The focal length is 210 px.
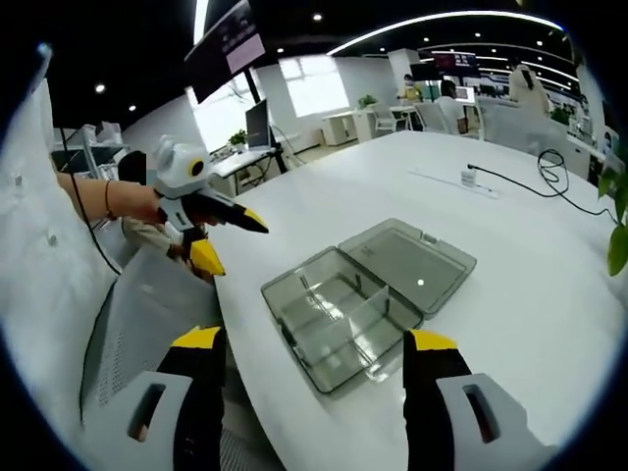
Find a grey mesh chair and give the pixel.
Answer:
(148, 305)

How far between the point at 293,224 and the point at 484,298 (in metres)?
0.400

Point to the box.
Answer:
(295,339)

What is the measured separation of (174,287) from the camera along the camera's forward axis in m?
0.277

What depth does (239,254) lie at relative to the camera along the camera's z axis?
43.2 centimetres

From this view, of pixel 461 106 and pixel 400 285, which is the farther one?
pixel 461 106

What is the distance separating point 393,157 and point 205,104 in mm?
4904

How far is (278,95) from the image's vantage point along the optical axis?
13.520ft

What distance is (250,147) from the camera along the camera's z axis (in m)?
1.045

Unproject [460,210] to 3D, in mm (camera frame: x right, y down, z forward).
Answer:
(294, -59, 340)

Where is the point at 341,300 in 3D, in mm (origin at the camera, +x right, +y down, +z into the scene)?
(36, 81, 265)

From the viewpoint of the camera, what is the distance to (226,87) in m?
3.548

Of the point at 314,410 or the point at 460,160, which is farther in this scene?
the point at 460,160

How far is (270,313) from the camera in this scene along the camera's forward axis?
10.96 inches

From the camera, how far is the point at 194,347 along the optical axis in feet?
0.359

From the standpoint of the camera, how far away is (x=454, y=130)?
4.890 feet

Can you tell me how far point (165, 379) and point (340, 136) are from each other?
5251 millimetres

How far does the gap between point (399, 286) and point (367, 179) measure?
0.423m

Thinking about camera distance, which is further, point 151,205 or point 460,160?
point 460,160
